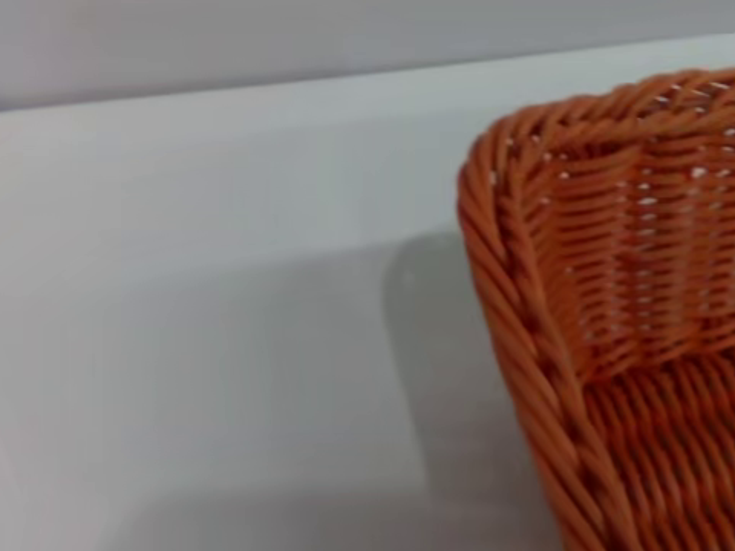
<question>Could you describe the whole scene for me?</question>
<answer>A woven basket with a braided rim sits on a plain white surface, partly cut off by the edge of the photo. The part of its inside that shows looks empty. Soft shadows fall across the surface, and a pale grey strip runs along the top.</answer>
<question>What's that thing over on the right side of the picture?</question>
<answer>An orange-brown woven basket</answer>
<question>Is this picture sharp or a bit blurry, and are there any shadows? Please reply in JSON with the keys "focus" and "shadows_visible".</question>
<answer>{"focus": "a bit blurry", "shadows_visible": true}</answer>
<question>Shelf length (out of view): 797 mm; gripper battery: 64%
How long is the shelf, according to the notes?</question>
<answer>The shelf is 797 mm long.</answer>
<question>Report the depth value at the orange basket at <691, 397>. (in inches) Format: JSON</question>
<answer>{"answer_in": 12.9}</answer>
